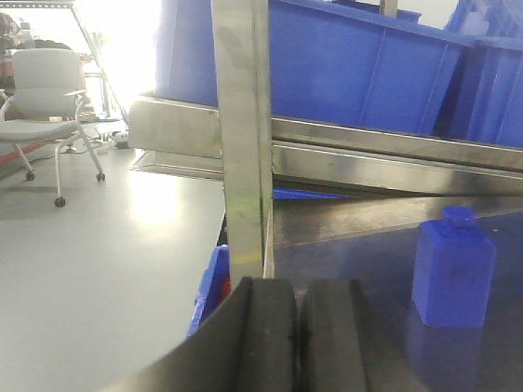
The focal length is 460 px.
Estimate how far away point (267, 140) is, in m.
0.57
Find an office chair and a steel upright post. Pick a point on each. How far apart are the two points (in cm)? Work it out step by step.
Office chair: at (46, 88), depth ≈ 270.9 cm
Steel upright post: at (244, 140), depth ≈ 56.7 cm
Difference across the image ≈ 146.5 cm
Depth difference = 270.9 − 56.7 = 214.2 cm
Straight-line distance = √(difference across the image² + depth difference²) = √(146.5² + 214.2²) = 259.5 cm
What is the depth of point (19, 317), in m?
1.58
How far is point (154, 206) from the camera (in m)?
2.51
